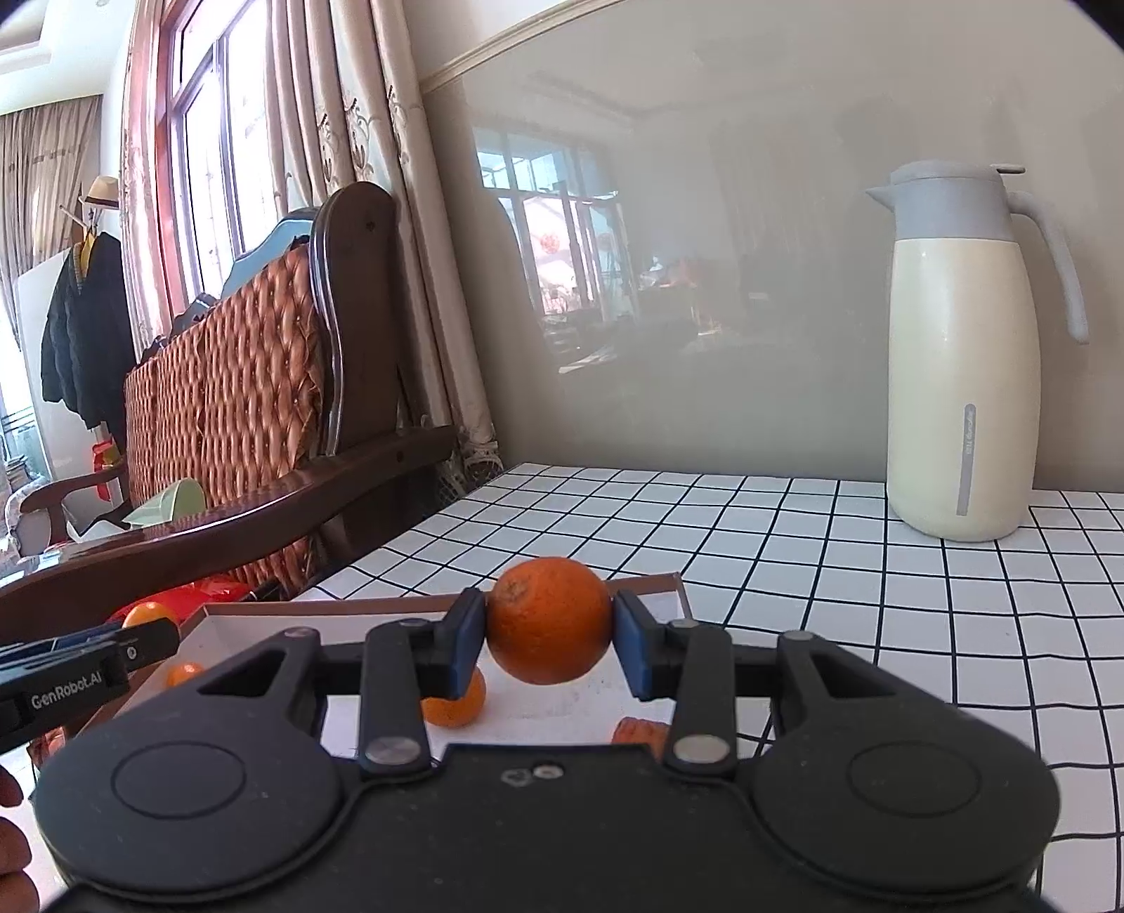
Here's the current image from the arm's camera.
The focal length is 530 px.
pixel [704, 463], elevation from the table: 0.000 metres
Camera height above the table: 0.195 metres
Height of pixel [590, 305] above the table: 0.183 metres
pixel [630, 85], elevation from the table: 0.426 metres
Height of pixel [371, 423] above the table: 0.094 metres
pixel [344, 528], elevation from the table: 0.000 metres
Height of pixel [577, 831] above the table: 0.146 metres
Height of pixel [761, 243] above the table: 0.226 metres
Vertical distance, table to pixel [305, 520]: 0.040 metres
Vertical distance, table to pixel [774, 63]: 0.413 metres
